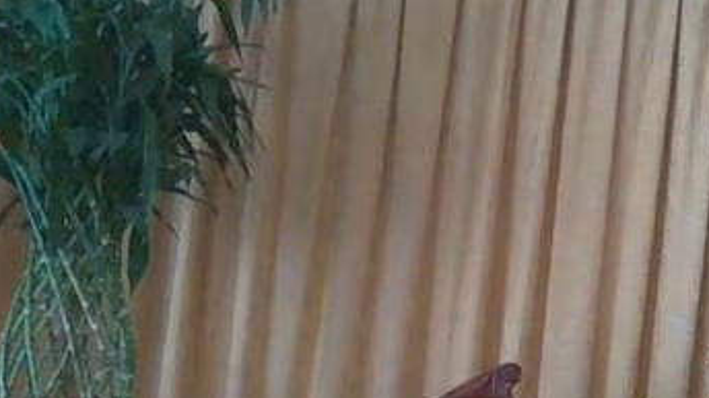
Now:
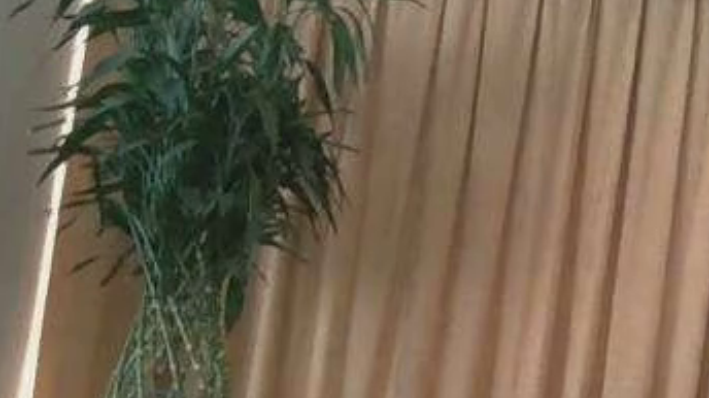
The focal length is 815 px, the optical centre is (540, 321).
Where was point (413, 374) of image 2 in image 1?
[342, 331]
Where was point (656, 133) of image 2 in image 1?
[593, 70]
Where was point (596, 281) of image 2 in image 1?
[533, 228]
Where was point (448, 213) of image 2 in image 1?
[374, 159]
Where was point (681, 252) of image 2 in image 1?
[621, 197]
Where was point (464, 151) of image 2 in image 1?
[390, 92]
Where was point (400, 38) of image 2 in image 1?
out of view
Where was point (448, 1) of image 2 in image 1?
out of view
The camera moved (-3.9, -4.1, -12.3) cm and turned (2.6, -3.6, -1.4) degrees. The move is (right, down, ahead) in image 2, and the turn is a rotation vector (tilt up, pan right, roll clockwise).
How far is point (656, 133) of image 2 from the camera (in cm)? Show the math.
Same point in image 1: (593, 70)
Lens distortion: small
Without the rotation = (593, 70) rotated by (-2.6, 3.6, 1.4) degrees = (649, 111)
Shift in y = 111 − 133 = -22 px
Pixels from centre = 111 − 321 = -210 px
Depth = (focal length × move down − pixels from centre × move ahead) ÷ shift = (815 × (-4.1) − (-210) × (-12.3)) ÷ (-22) = (-3341.5 − 2583) ÷ (-22) = -5924.5 ÷ (-22) = 269.3 cm
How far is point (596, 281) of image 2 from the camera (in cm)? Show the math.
Same point in image 1: (533, 228)
Lens distortion: small
Without the rotation = (533, 228) rotated by (-2.6, 3.6, 1.4) degrees = (586, 266)
Shift in y = 266 − 281 = -15 px
Pixels from centre = 266 − 321 = -55 px
Depth = (focal length × move down − pixels from centre × move ahead) ÷ shift = (815 × (-4.1) − (-55) × (-12.3)) ÷ (-15) = (-3341.5 − 676.5) ÷ (-15) = -4018 ÷ (-15) = 267.9 cm
